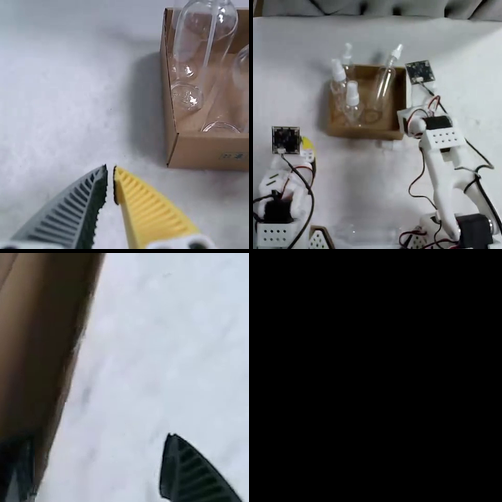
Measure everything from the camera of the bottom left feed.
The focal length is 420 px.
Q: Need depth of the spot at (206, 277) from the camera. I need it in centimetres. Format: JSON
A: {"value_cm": 20.7}
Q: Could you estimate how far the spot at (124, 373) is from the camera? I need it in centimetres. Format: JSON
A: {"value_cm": 19.6}
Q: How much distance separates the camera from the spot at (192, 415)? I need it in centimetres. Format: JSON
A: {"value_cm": 19.6}
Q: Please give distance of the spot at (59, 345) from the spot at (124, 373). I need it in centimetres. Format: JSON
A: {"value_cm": 3.3}
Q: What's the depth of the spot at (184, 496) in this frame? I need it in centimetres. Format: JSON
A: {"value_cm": 10.8}
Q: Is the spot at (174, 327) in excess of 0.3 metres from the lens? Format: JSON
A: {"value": false}
